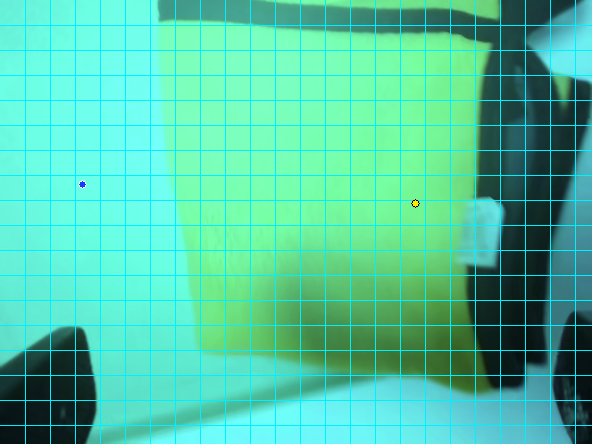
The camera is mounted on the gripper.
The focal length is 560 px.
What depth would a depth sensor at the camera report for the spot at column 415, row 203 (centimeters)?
22.5 centimetres
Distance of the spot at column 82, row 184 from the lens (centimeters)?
27.3 centimetres
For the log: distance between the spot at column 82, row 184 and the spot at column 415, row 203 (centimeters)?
15.8 centimetres
